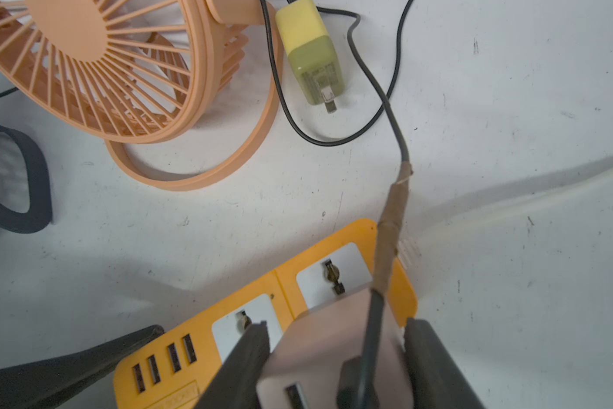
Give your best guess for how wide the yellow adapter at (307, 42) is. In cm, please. 2.6 centimeters
